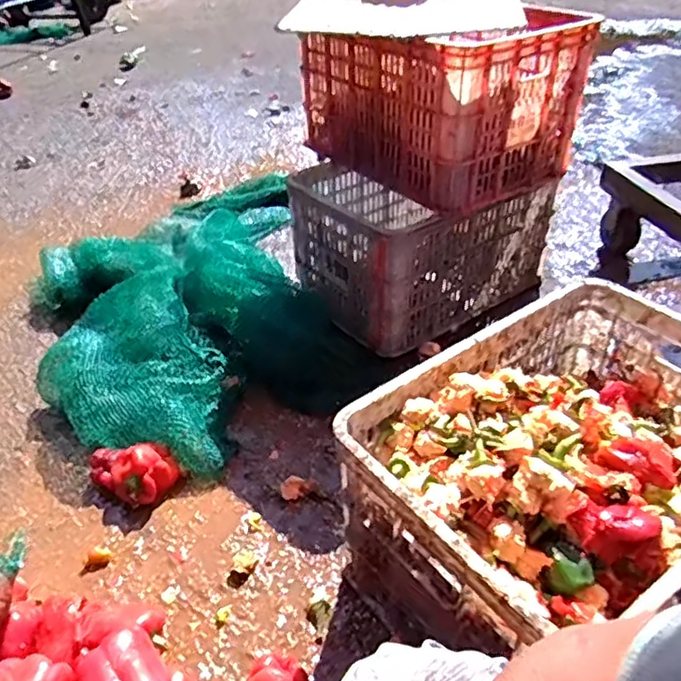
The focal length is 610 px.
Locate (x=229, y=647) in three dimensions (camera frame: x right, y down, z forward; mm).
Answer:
(-145, 399, 792)

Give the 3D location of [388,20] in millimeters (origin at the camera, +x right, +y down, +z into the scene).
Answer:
(81, -544, 1030)

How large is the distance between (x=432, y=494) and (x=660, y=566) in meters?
0.248

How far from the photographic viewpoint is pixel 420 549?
0.661 meters

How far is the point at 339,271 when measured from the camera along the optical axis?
4.130 feet

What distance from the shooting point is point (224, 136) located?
2.365m

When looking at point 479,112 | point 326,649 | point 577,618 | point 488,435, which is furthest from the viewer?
point 479,112

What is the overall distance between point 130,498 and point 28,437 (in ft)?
0.895

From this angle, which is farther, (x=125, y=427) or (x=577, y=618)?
(x=125, y=427)

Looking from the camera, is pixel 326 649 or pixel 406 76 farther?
pixel 406 76

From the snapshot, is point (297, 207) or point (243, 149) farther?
point (243, 149)

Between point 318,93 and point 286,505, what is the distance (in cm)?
85.5

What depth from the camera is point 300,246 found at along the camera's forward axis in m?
1.318

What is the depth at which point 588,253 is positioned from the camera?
158.2 centimetres

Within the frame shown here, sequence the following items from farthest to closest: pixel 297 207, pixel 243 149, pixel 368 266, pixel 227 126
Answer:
1. pixel 227 126
2. pixel 243 149
3. pixel 297 207
4. pixel 368 266

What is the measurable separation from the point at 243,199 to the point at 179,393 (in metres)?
0.925

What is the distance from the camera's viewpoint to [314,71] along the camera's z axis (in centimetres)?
127.9

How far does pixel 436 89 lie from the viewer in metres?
1.002

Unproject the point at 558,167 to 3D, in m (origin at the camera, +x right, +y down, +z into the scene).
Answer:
(0.425, -0.339, 1.198)

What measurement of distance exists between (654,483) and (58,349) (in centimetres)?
101.2

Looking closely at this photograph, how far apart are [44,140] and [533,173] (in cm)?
209.8

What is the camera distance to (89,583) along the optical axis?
2.860 feet

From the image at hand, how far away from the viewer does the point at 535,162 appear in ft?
3.832
